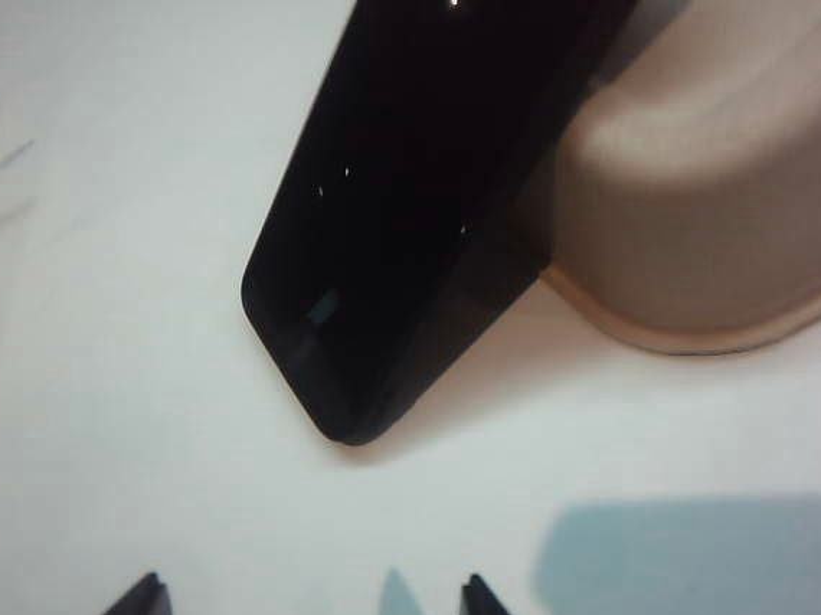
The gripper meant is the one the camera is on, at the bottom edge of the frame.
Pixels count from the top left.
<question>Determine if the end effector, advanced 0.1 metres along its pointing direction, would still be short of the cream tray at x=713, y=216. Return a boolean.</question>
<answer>false</answer>
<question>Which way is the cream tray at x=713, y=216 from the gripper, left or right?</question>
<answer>right</answer>
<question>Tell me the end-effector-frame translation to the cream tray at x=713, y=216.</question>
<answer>0.078 metres to the right, 0.032 metres up and 0.071 metres forward</answer>
